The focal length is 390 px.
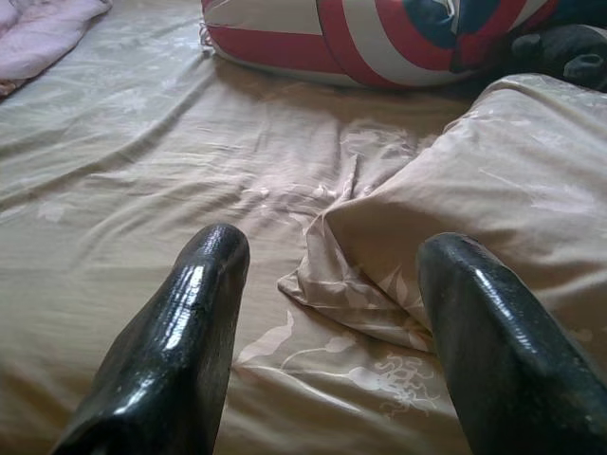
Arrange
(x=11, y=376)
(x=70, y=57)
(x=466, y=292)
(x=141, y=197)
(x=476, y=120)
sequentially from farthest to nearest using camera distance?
(x=70, y=57) → (x=476, y=120) → (x=141, y=197) → (x=11, y=376) → (x=466, y=292)

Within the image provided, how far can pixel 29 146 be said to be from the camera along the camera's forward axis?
521mm

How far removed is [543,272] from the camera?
1.004 ft

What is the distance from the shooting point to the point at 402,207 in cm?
35.8

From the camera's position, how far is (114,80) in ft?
2.350

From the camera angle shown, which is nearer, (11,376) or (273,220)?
(11,376)

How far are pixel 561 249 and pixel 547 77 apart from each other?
0.520 m

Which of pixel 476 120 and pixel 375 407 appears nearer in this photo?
pixel 375 407

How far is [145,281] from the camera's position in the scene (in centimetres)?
37.4

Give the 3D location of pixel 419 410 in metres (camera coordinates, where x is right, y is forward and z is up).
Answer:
(0.091, 0.313, -0.149)

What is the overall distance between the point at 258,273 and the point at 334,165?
0.247 metres

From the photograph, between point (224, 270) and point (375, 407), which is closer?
point (224, 270)

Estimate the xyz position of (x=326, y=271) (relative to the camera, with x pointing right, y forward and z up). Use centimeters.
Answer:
(1.8, 37.5, -4.2)

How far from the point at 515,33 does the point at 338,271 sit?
2.173 ft

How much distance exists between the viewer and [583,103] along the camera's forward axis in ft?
1.939

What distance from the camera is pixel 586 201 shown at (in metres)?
0.363

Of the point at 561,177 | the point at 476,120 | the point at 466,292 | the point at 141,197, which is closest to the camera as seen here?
the point at 466,292

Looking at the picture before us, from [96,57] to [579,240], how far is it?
0.892 metres

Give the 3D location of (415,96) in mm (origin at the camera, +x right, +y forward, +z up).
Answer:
(222, 793, 276)

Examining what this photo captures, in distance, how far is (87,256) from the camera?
39.1cm

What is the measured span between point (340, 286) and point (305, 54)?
0.553 m

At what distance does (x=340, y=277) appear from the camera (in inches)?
14.53

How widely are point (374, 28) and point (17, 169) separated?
24.06 inches
